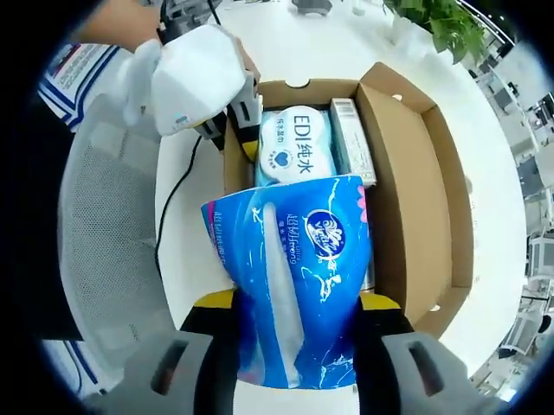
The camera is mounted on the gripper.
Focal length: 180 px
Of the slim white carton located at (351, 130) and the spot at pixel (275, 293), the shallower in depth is the spot at pixel (275, 293).
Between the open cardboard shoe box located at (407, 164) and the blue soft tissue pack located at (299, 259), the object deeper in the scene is the open cardboard shoe box.
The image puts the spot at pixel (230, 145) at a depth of 0.170 m.
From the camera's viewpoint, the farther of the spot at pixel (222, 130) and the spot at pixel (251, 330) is the spot at pixel (222, 130).
